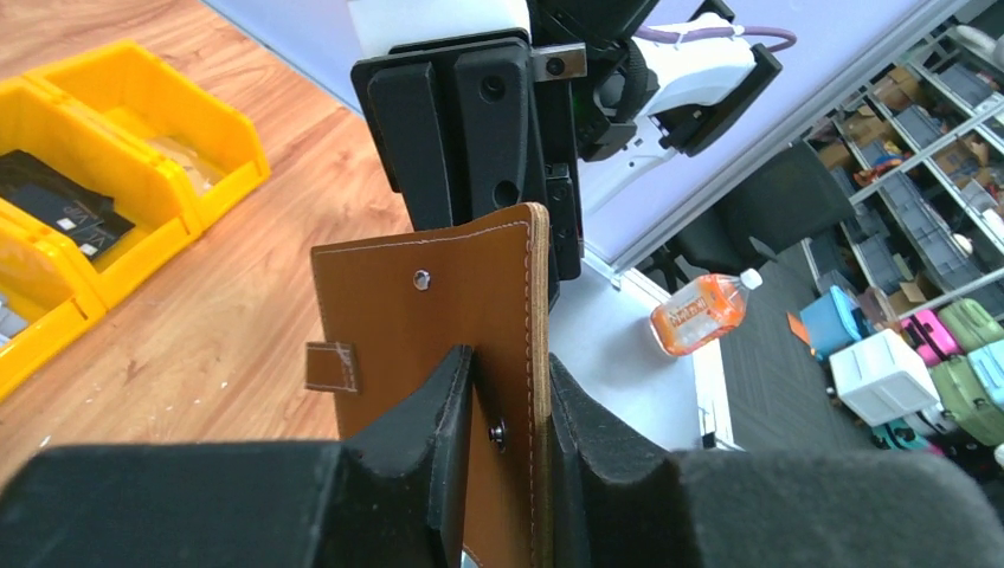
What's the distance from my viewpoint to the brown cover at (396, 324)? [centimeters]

17.4 cm

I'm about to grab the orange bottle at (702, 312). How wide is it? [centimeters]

10.3 cm

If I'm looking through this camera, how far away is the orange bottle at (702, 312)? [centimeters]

86.0 cm

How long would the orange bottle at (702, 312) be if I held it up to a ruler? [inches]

7.9 in

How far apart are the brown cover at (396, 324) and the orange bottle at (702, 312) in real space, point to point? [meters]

0.777 m

